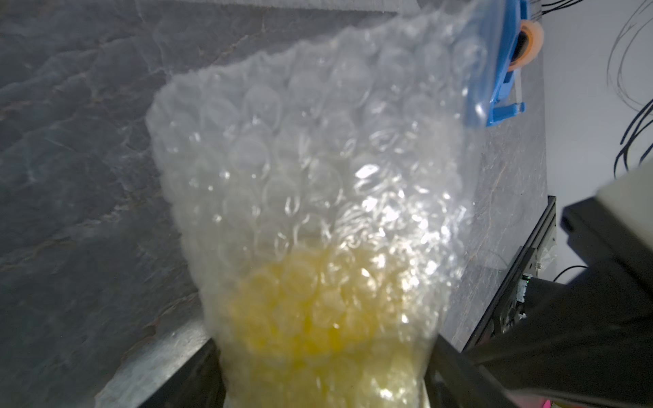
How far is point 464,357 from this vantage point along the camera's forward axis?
0.074 meters

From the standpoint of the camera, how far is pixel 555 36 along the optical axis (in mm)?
453

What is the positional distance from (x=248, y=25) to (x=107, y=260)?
0.389 feet

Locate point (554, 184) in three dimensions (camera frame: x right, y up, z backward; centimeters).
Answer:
(53.1, 4.7, -52.5)

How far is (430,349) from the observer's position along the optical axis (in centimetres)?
8.2

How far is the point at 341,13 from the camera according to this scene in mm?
144

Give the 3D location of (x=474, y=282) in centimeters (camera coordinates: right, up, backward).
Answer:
(19.9, -9.4, -30.1)

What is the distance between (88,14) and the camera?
0.273 feet

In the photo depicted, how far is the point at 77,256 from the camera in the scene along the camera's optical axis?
85 millimetres

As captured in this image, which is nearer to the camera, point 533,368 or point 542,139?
point 533,368

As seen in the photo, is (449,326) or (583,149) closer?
(449,326)

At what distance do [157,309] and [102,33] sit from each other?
4.15 inches

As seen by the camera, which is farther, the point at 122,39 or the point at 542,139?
the point at 542,139

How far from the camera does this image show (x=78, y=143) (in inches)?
3.29

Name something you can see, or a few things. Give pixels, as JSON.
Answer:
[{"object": "blue tape dispenser", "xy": [501, 71]}]

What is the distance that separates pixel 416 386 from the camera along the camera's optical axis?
77mm

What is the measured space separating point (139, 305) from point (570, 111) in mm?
724

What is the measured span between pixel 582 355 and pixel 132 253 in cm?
19.9
